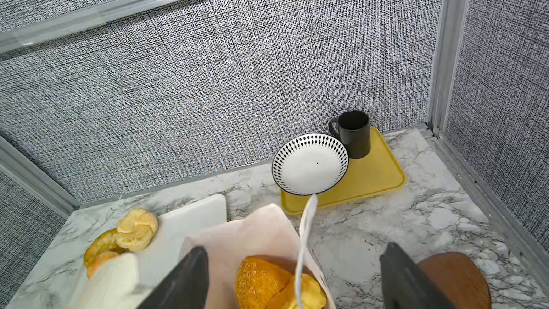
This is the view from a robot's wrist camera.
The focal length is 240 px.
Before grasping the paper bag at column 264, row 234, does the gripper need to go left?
Yes.
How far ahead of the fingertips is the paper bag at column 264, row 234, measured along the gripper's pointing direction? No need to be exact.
6in.
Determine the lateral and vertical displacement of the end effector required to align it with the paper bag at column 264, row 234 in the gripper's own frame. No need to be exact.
Left by 2in, down by 7in.
